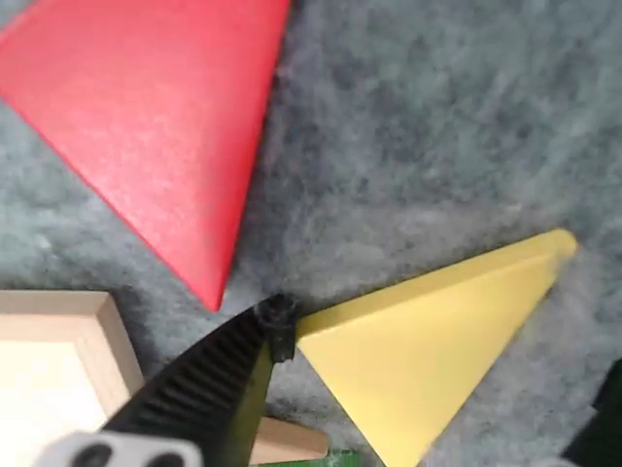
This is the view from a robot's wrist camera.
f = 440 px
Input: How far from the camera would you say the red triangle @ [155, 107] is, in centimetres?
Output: It's 8.4 centimetres away.
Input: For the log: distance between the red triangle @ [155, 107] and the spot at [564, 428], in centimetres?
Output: They're about 15.1 centimetres apart.
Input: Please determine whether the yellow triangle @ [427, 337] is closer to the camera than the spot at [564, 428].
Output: Yes
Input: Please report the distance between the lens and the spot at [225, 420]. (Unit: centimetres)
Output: I'd say 8.3 centimetres.
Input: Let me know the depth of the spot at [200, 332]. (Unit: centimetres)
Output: That's 11.9 centimetres.
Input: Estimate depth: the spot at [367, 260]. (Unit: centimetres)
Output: Roughly 10.5 centimetres.
